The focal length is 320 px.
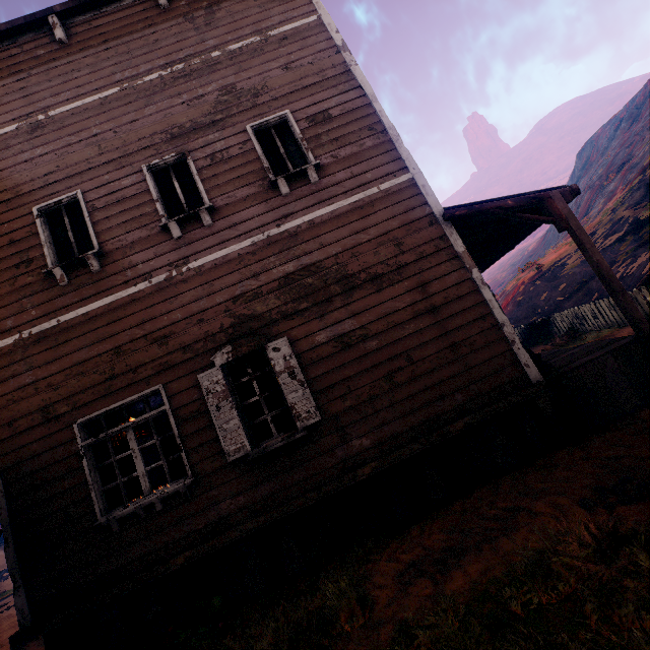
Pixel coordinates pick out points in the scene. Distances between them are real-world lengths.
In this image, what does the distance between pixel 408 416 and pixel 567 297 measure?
17307 mm

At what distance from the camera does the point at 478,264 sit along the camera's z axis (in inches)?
332

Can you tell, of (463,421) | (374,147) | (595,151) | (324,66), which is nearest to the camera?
(463,421)

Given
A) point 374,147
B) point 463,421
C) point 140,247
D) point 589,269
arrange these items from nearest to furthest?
point 463,421
point 140,247
point 374,147
point 589,269

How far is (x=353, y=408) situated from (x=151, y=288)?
3.81 meters

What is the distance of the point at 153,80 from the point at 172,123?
109 cm

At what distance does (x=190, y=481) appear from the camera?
4680 millimetres

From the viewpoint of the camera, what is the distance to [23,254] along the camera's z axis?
5.54m

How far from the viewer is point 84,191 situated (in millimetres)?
5766

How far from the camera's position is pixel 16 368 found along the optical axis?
5125 millimetres

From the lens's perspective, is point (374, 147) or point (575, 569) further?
point (374, 147)

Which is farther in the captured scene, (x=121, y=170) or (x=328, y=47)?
(x=328, y=47)

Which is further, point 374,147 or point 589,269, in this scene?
point 589,269

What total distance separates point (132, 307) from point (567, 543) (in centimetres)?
613

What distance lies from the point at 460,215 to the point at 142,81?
6494 mm

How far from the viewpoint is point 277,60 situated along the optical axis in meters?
6.34

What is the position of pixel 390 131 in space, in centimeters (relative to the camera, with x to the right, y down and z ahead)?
(119, -352, 592)

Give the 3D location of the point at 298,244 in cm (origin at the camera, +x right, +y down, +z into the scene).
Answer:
(-46, -137, 550)

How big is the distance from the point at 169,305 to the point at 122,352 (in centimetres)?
103

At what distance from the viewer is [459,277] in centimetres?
533

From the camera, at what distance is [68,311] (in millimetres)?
5312

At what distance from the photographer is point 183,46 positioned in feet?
21.1

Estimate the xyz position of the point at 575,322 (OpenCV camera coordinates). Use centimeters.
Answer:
(992, -10, 1288)
